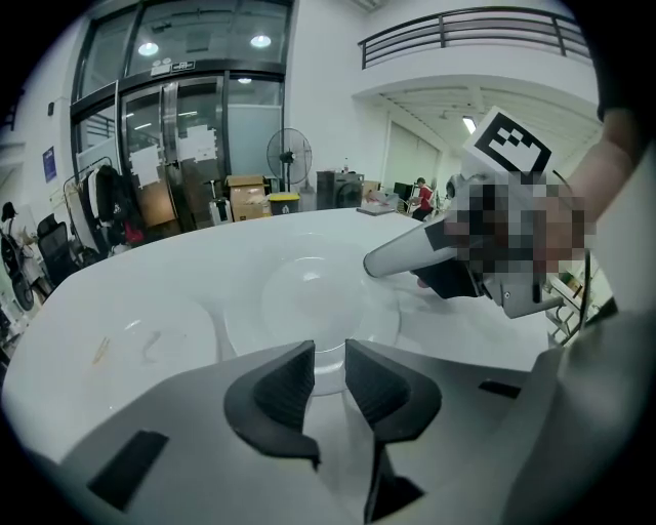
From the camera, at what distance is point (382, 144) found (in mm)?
2775

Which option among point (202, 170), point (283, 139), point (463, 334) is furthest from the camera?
point (283, 139)

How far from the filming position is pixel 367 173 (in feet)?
9.763

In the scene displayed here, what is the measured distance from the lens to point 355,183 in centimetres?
217.6

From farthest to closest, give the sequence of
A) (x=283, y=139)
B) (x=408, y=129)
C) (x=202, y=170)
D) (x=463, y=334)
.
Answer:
(x=408, y=129), (x=283, y=139), (x=202, y=170), (x=463, y=334)

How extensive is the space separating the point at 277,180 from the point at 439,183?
542.3 centimetres

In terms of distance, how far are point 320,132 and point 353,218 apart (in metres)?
2.655

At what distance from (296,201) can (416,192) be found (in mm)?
3342

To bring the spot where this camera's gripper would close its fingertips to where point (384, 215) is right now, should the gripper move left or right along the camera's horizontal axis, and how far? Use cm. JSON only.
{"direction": "right", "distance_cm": 18.1}

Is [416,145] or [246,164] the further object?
[416,145]

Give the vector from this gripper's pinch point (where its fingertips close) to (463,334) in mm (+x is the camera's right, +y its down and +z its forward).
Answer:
(140, 22, 17)

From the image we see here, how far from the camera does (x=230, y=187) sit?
179.6 centimetres

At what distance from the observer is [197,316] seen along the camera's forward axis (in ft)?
0.431

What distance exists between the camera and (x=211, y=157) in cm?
170.2

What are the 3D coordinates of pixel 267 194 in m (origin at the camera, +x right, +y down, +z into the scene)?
(-1.111, -1.314, 2.602)

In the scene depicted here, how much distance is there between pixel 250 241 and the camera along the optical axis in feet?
0.907

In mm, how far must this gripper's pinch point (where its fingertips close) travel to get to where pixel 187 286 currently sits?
205

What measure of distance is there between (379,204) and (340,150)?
4.075 feet

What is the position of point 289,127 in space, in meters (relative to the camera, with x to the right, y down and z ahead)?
(-0.576, -2.105, 1.866)

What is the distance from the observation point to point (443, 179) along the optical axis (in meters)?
4.390

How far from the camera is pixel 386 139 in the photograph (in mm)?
2761

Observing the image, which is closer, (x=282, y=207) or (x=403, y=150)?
(x=282, y=207)

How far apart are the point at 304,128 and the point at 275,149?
0.597 metres

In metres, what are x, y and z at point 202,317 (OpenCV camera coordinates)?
(-0.131, 0.054, 0.132)

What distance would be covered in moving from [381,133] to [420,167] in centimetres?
207.6

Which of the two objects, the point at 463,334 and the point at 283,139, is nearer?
the point at 463,334
